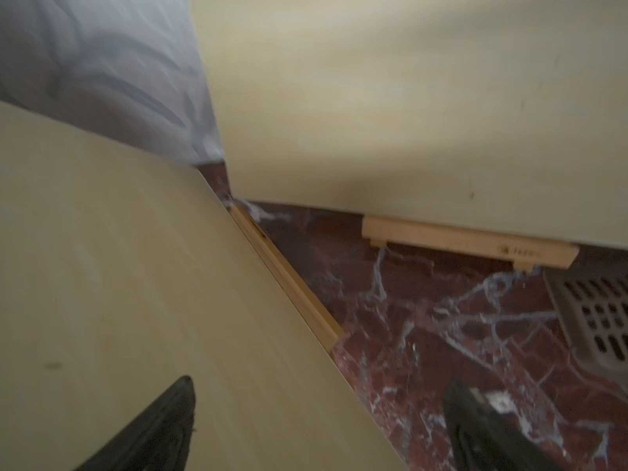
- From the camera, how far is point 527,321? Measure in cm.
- 27.6 cm.
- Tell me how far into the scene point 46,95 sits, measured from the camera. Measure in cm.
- 36.7 cm.
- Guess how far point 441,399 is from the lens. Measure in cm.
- 26.6 cm.
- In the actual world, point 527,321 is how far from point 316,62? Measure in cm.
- 31.9 cm.
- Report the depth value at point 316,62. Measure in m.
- 0.223 m.
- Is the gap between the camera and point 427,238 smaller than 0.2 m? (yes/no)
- No.
